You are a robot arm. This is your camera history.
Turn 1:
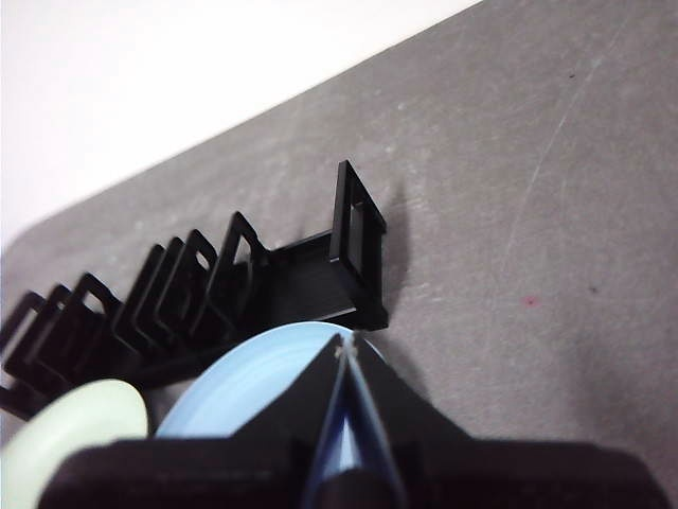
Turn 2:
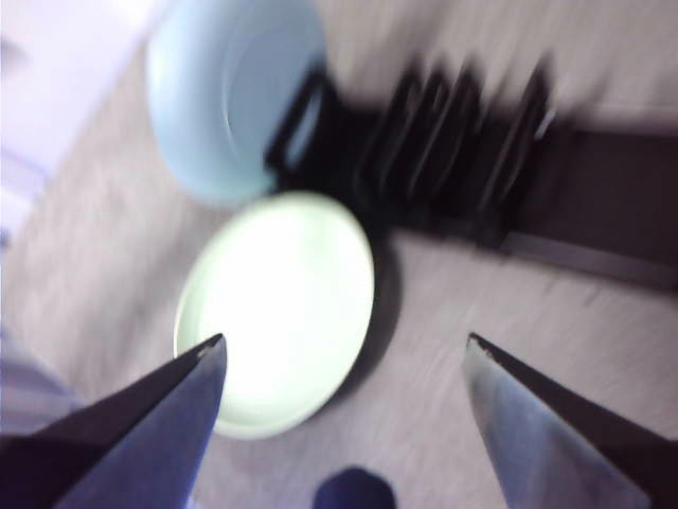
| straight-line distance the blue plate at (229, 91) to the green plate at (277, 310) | 185 mm |
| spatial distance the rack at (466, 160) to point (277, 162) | 156 mm |
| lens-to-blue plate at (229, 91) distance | 330 mm |
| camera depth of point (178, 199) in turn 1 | 708 mm |
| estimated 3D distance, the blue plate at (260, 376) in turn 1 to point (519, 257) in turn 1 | 218 mm |
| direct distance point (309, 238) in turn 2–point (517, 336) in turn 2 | 200 mm |
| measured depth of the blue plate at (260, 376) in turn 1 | 380 mm |
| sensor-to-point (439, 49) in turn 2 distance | 451 mm |
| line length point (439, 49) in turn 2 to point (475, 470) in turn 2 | 361 mm |
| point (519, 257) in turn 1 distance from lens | 339 mm |
